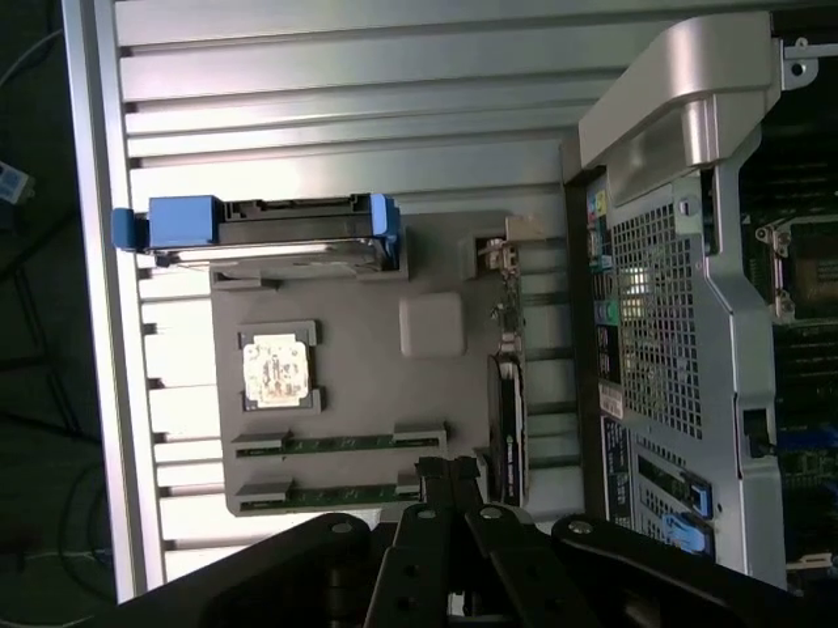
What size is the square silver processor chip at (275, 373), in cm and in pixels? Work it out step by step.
Real span ≈ 4.8 cm
Edges: (275, 335), (275, 406)
Apparent span = 406 − 335 = 71 px
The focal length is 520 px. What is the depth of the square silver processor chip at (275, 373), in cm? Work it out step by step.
Depth = focal length × real span / apparent span = 520 × 4.8 / 71 = 35.2 cm
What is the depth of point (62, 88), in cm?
114.8
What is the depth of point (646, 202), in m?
0.268
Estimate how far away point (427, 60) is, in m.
0.368
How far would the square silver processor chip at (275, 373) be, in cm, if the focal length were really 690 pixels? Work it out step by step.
Depth = focal length × real span / apparent span = 690 × 4.8 / 71 = 46.6 cm
